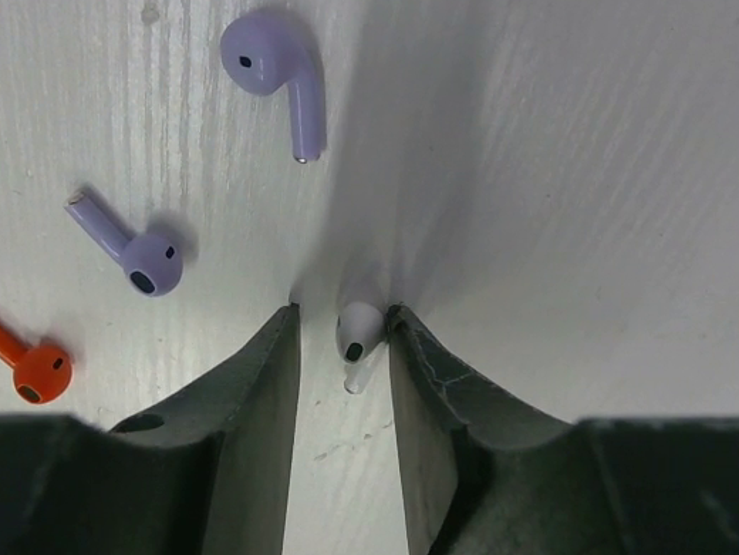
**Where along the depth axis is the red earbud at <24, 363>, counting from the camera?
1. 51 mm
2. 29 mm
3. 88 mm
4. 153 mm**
4.

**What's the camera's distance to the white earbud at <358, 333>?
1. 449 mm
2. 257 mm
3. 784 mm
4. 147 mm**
4.

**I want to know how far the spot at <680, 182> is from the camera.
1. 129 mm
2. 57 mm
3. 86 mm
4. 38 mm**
1.

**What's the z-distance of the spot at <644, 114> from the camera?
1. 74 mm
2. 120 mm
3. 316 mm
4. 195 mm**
2.

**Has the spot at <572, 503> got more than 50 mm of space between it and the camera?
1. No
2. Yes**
1.

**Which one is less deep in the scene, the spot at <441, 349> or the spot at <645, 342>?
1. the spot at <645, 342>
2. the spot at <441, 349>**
2.

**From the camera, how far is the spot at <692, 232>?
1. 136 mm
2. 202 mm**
1.

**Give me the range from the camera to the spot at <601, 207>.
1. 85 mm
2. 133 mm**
2.

